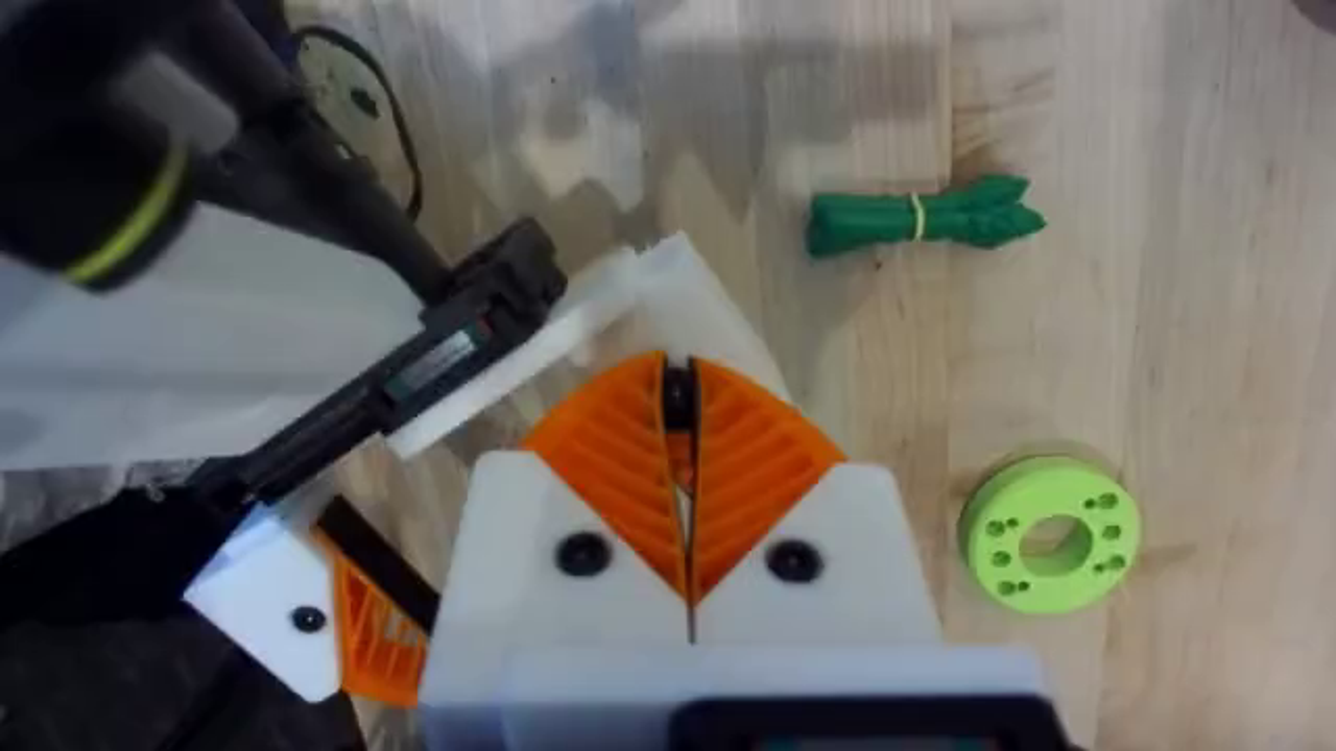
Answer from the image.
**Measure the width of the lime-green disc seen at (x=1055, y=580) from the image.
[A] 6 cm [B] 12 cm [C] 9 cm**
C

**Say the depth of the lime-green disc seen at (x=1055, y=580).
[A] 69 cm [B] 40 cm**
B

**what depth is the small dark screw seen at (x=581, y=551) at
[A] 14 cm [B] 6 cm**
A

